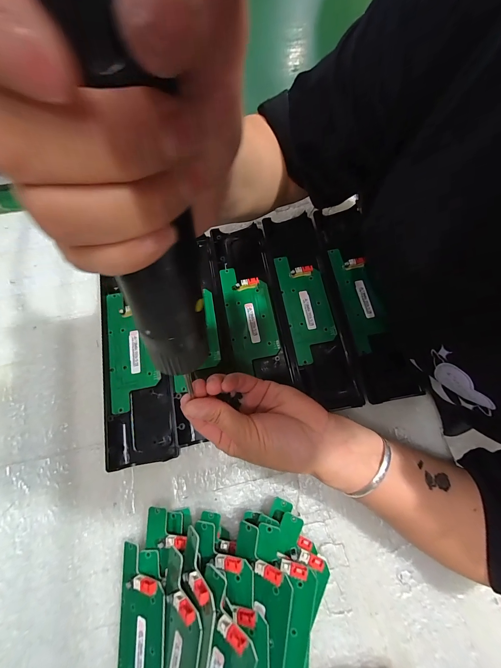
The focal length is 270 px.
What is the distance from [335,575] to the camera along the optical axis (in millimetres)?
257

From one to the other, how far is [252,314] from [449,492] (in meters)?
0.241

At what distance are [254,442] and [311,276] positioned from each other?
8.48 inches

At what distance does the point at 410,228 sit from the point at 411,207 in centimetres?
2.2

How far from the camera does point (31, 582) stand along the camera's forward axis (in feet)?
0.834

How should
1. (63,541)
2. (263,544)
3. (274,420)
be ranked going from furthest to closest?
(63,541)
(263,544)
(274,420)

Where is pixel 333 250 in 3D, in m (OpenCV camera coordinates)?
(0.106, -0.107, 0.347)

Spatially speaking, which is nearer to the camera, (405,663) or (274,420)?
(274,420)

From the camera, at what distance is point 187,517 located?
26.8cm

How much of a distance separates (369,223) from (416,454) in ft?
0.841

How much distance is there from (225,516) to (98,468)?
0.141 meters

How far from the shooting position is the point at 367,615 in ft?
0.821

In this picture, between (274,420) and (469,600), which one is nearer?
(274,420)

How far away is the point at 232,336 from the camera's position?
1.026ft

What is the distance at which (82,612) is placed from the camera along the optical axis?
0.249 m

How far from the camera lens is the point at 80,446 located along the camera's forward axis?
28.9cm

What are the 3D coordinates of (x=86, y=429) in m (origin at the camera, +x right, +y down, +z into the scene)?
(-0.177, 0.103, 0.293)

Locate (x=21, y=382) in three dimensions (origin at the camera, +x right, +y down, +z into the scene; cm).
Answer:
(-25.7, 5.4, 30.5)

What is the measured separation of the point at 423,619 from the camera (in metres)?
0.248

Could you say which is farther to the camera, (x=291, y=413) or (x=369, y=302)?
(x=369, y=302)

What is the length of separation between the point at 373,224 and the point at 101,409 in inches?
14.94

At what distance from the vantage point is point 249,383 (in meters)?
0.232

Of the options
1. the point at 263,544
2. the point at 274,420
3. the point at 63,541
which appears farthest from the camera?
the point at 63,541
